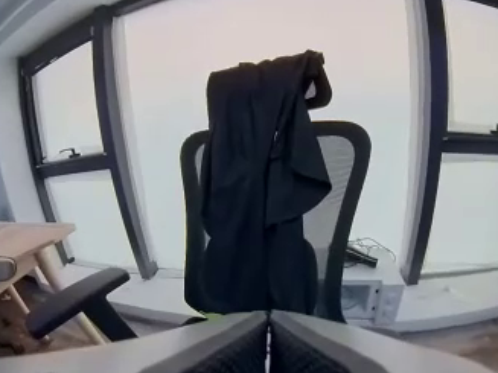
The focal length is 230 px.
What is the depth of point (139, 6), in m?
0.930
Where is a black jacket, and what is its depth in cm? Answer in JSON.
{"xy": [261, 177], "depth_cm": 53.9}
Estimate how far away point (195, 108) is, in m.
1.079
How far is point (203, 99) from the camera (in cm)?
106.0
